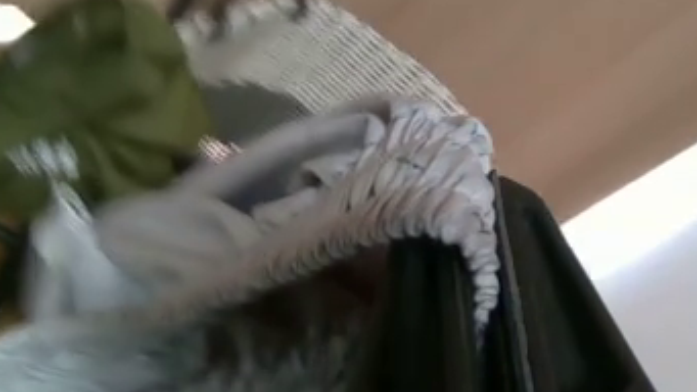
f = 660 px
(1) camera to pixel column 622, row 260 distance pls
Use centimeters. Digits only.
Solution: 103.2
(2) Straight-line distance, pixel column 90, row 115 to pixel column 622, row 260 (centimeters)? Digits only.
Solution: 85.8
(3) Tell me the distance between pixel column 105, row 105 and pixel column 546, row 133. Use centimeters. Digits only.
Solution: 87.7
(4) Give the depth of pixel column 536, row 141 relative to the camera. Use centimeters. Digits only.
Solution: 117.2
(5) So how far away from us is pixel column 546, row 133 in this picture (centimeters)? Digits only.
Solution: 115.9
(6) Which is at less depth: pixel column 669, row 319 or pixel column 74, row 72?
Solution: pixel column 74, row 72
